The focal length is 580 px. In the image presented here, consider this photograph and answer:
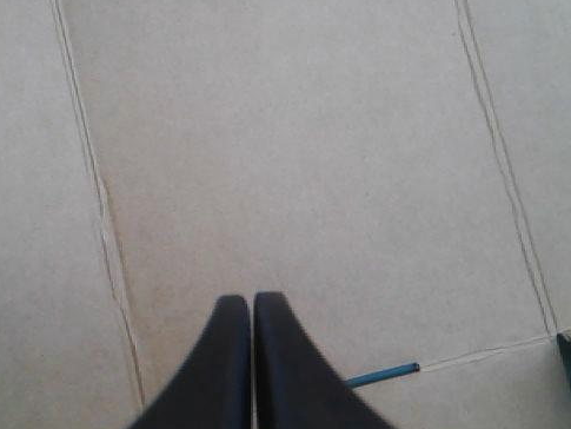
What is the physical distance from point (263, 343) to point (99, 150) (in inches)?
7.07

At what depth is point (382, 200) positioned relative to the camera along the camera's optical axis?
26.4 centimetres

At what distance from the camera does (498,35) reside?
273mm

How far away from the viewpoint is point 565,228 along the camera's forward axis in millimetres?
273

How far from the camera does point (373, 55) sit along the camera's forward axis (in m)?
0.266

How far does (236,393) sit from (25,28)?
0.227 m

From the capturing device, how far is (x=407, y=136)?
0.266 meters

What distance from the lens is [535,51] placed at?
0.900 feet

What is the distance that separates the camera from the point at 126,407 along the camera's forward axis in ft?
0.816

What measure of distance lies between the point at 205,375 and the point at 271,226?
173 mm

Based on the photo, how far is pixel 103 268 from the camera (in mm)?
249

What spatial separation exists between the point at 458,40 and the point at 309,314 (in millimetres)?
142

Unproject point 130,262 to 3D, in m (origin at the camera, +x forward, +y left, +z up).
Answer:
(0.251, 0.068, -0.021)

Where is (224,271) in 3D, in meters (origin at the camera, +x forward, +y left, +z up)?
(0.255, 0.027, -0.025)

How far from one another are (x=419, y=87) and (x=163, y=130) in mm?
118

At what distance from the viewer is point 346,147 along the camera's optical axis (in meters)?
0.263

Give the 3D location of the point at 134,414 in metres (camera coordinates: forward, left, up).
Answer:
(0.249, 0.064, -0.084)

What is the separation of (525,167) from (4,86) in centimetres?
23.5
